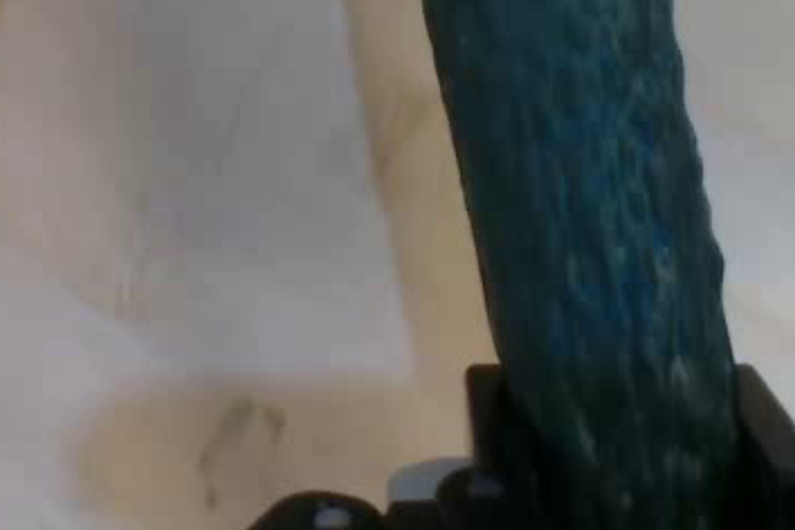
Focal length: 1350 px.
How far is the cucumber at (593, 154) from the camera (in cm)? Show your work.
Real span ≈ 2.8 cm
Opposite edges: (463, 180), (695, 135)
Apparent span = √((695 − 463)² + (180 − 135)²) = 236 px
Distance = focal length × real span / apparent span = 1350 × 2.8 / 236 = 16.0 cm
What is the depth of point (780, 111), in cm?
25.7
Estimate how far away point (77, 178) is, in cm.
26.7
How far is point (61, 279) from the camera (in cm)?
26.4
